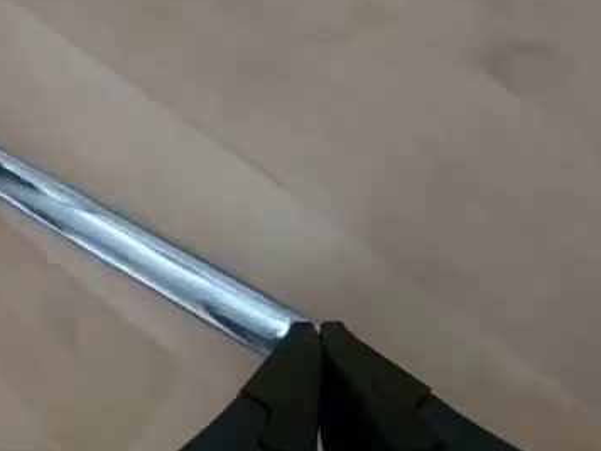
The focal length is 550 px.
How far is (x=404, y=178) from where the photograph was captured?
0.118 metres

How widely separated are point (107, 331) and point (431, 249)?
7.4 cm

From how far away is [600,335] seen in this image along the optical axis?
0.111m

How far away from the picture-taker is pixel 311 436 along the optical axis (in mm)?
61

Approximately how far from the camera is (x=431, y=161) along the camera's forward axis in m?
0.118

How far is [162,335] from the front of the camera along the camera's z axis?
119 mm

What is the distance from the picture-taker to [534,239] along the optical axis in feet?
0.376

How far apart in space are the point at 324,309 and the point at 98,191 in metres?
0.059

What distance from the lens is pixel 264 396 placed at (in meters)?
0.070

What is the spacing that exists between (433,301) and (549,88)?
51mm

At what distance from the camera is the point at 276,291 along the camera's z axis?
118mm

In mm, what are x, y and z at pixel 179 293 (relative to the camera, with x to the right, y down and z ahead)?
(-27, 15, 119)

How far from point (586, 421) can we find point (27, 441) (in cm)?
12.0

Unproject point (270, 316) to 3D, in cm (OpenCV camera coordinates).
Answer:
(-0.6, 2.0, 11.6)

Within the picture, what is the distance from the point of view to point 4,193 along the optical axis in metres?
0.127

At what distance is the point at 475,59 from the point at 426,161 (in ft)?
0.080

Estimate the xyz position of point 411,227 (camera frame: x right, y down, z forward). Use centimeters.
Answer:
(2.3, 0.0, 11.7)

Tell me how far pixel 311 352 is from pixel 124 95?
79mm
